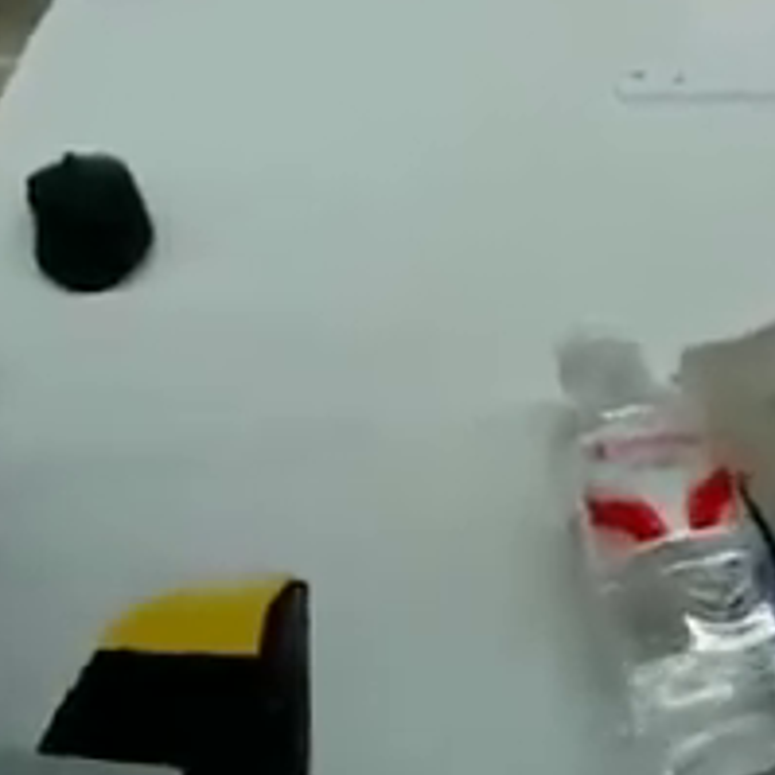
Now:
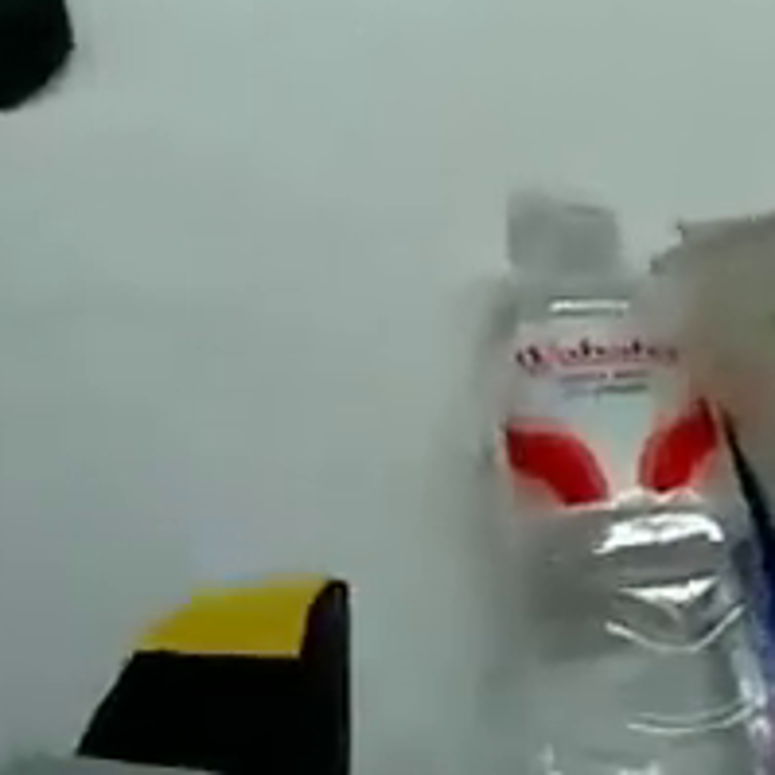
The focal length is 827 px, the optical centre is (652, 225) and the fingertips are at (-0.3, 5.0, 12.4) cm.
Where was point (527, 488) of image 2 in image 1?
[608, 538]
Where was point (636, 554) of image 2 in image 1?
[686, 576]
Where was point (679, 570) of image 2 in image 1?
[718, 585]
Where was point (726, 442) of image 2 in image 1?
[740, 492]
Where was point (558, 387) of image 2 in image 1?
[622, 467]
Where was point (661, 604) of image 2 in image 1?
[707, 612]
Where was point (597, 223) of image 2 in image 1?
[628, 355]
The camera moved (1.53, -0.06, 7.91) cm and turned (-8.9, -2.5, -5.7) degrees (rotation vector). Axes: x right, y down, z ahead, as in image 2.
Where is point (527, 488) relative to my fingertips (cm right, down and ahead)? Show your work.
Match in image 1: (608, 538)
Lens distortion: too large to triangulate
Depth by eye ≈ 16.2 cm
Right of the camera ≈ -2.6 cm
Down from the camera ≈ 5.4 cm
From the fingertips = (right, down, depth) - fingertips = (-2.6, 5.4, 16.2) - (-0.3, 5.0, 12.4) = (-2.3, 0.4, 3.8) cm
Between the fingers? no
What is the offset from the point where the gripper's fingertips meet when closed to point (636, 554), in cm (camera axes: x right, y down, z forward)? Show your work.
Match in image 1: (686, 576)
Lens distortion: too large to triangulate
Depth by eye ≈ 15.7 cm
Right of the camera ≈ -0.3 cm
Down from the camera ≈ 6.6 cm
From the fingertips = (right, down, depth) - fingertips = (-0.3, 6.6, 15.7) - (-0.3, 5.0, 12.4) = (0.0, 1.6, 3.3) cm
Between the fingers? no
